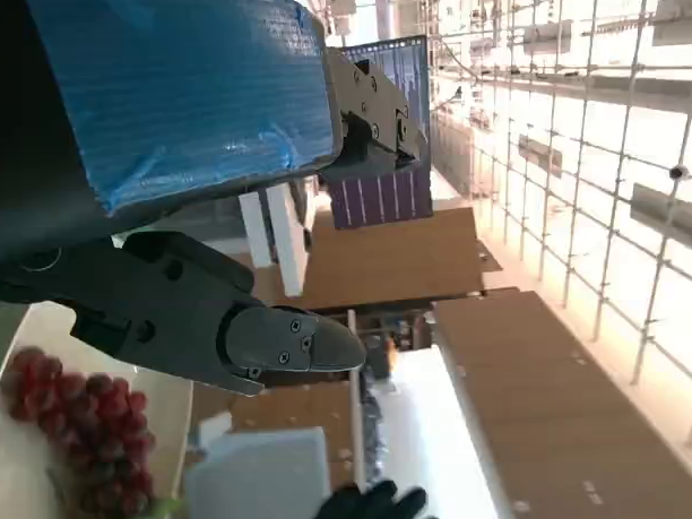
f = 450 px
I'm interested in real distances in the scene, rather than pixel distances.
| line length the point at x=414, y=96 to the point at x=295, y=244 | 63 cm. |
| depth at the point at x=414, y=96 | 147 cm. |
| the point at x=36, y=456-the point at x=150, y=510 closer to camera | The point at x=36, y=456. |
